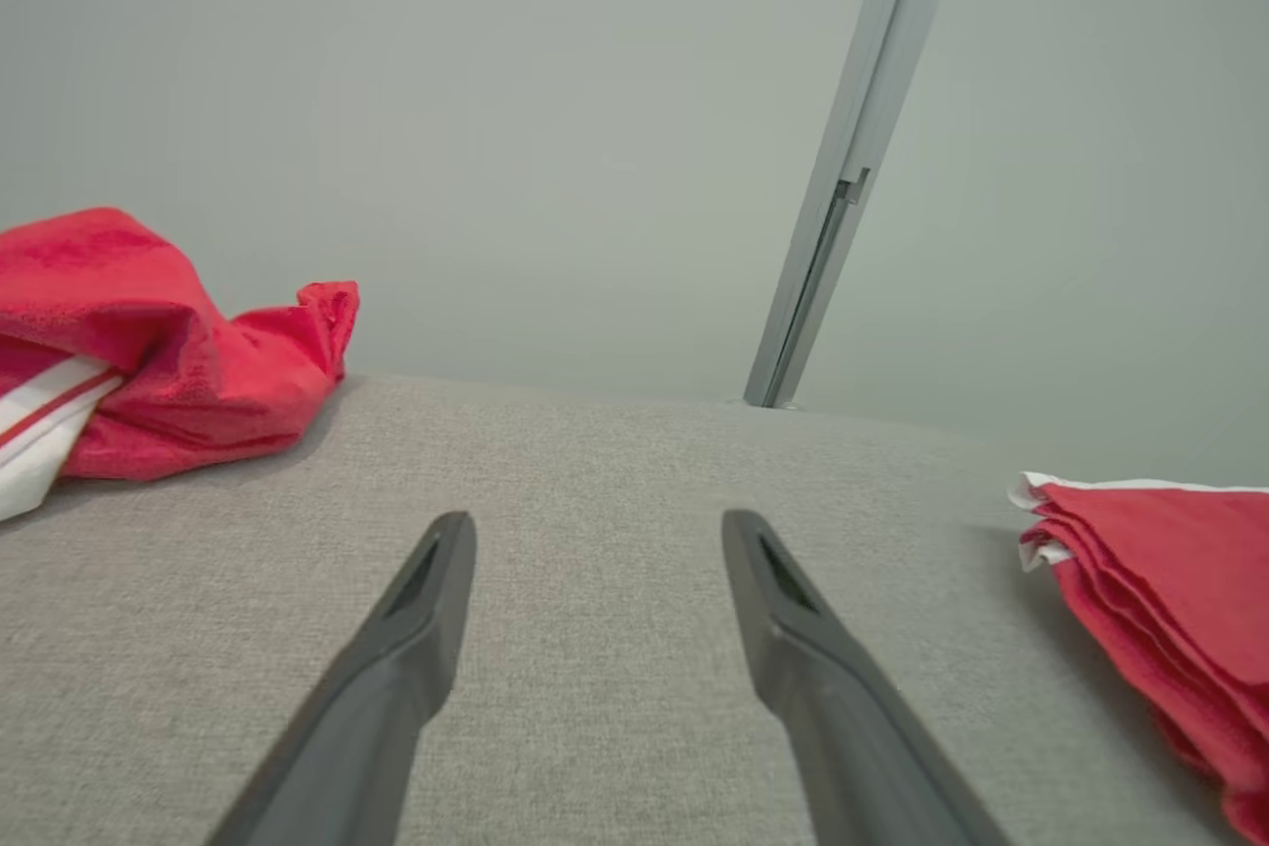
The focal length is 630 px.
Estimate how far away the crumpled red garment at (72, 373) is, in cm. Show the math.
True size ≈ 9.7 cm
Edge pixels: (29, 225), (103, 478)
Apparent size = sqrt((103 - 29)^2 + (478 - 225)^2) = 264 px
Distance = focal length * true size / apparent size = 630 * 9.7 / 264 = 23.1 cm
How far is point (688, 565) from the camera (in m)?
0.252
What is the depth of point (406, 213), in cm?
58.8
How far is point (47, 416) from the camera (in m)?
0.220
